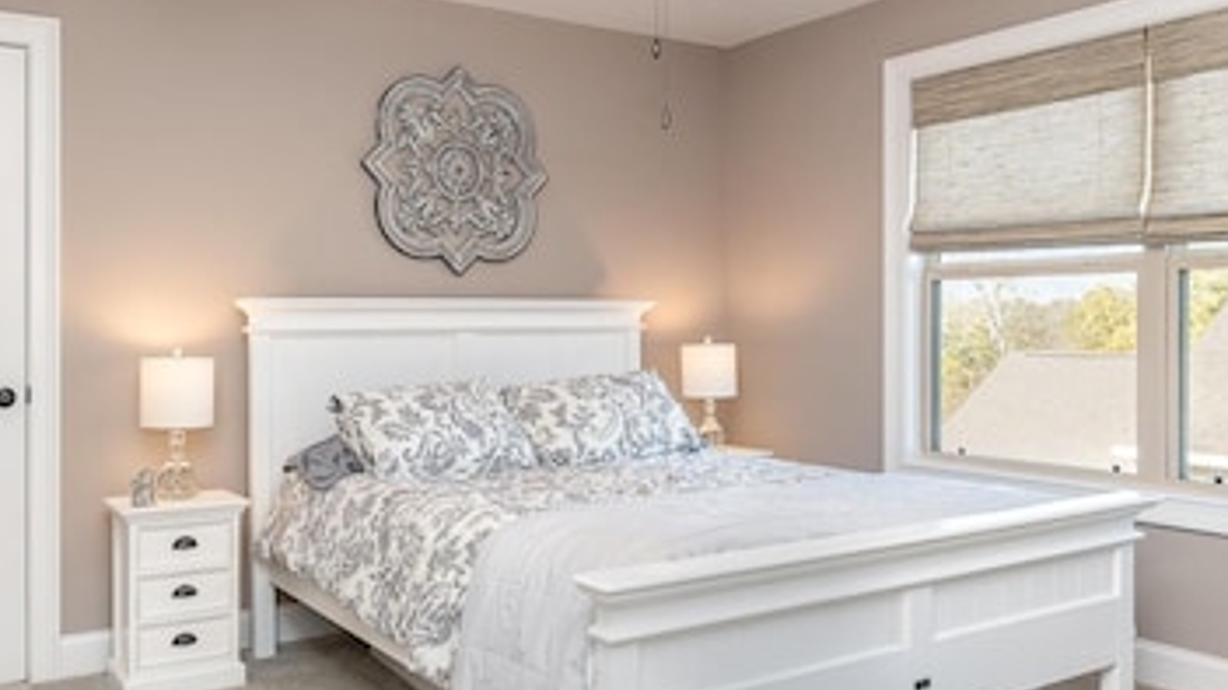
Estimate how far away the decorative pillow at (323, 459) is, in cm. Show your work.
Edge pixels: (285, 473), (347, 442)
True size ≈ 24.0 cm
Apparent size = √((347 - 285)² + (473 - 442)²) = 69 px
Focal length ≈ 1080 px
Distance = focal length · true size / apparent size = 1080 · 24.0 / 69 = 375.7 cm
